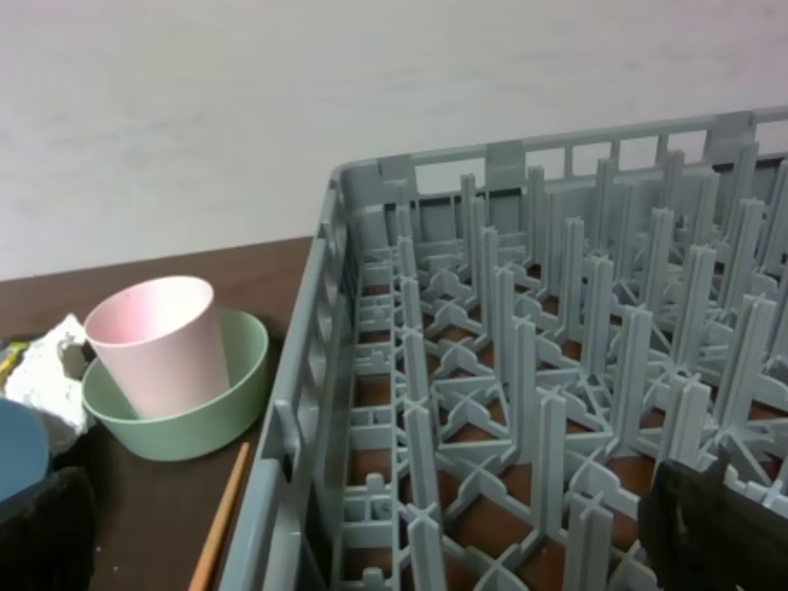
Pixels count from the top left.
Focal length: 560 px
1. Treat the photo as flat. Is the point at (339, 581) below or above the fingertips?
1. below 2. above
1
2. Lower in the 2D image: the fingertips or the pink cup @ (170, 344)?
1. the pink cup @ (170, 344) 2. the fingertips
2
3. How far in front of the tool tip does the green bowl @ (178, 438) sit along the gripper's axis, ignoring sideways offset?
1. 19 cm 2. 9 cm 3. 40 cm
1
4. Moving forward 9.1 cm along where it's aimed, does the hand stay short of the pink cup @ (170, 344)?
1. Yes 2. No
1
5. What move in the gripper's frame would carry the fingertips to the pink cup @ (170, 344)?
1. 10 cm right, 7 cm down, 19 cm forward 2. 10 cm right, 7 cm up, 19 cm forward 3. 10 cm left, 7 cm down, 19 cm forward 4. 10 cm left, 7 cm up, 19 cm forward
3
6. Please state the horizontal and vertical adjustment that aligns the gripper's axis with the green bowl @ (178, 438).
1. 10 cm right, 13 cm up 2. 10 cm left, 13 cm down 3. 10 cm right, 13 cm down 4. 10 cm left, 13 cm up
2
